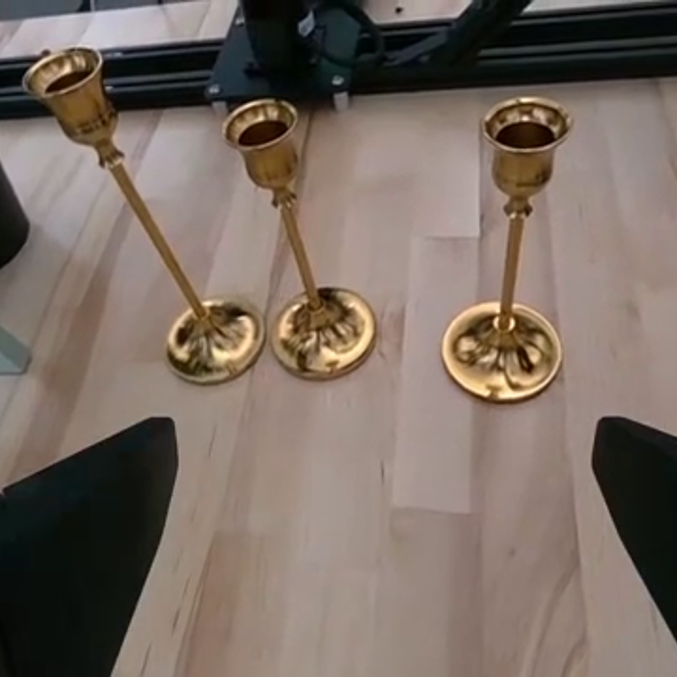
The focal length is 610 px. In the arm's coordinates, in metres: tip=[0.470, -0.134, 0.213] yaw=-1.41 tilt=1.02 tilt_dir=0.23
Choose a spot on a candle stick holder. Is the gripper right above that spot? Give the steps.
Candle stick holder: at (215, 335)
Where the gripper would land: (417, 675)
Error right in the image: about -0.110 m
Error up in the image: about 0.189 m
Image right, in the arm's axes = (cos(yaw), sin(yaw)) = (cos(-1.41), sin(-1.41)) = (0.160, -0.987)
Image up, in the arm's axes = (-sin(yaw), cos(yaw)) = (0.987, 0.160)
Move = error right * image right + error up * image up = -0.110 * (0.160, -0.987) + 0.189 * (0.987, 0.160) = (0.169, 0.139) m
Target = tip + move = (0.470, -0.134) + (0.169, 0.139) = (0.639, 0.005) m
Distance to move = sqrt(0.169^2 + 0.139^2) = 0.219 m
Lined up (within 0.02 m)? 0.219 >= 0.02, so no
